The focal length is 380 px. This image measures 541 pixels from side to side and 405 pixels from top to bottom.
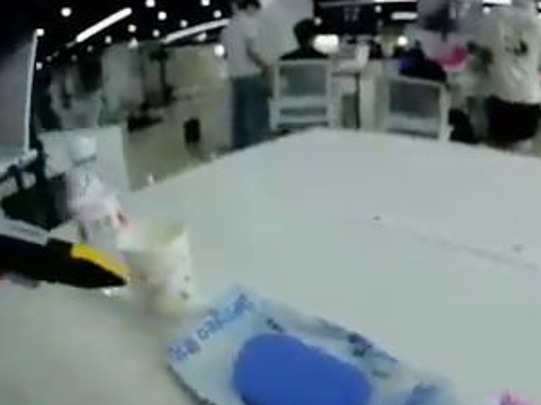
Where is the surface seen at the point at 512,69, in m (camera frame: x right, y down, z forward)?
(1.504, -0.945, 2.046)

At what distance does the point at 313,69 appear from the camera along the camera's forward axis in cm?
279.8

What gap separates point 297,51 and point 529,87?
1750mm

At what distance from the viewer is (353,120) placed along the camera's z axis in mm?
3708

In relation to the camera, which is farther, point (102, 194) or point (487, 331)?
point (102, 194)

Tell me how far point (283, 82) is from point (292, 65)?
15.1 cm

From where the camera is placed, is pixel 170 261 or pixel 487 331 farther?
pixel 170 261

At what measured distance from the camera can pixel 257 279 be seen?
0.413 metres

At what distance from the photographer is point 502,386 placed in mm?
222

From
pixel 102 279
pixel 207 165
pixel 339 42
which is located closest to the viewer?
pixel 102 279

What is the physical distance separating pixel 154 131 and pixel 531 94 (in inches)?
184.44

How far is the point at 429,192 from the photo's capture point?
24.13 inches

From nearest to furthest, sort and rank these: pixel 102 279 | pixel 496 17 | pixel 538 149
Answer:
pixel 102 279, pixel 496 17, pixel 538 149

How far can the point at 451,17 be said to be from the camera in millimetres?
2722

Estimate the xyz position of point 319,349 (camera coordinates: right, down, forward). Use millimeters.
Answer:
(36, 115, 284)

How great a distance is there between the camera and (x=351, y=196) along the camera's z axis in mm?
623

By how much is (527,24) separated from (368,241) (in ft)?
7.884

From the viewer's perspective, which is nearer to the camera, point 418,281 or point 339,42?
point 418,281

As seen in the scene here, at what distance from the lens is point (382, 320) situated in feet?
1.046

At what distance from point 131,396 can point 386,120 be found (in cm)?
259.6

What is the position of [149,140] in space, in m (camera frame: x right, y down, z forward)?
(-1.675, -0.884, 5.073)

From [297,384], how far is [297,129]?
2895mm

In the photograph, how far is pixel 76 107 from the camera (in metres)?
4.564
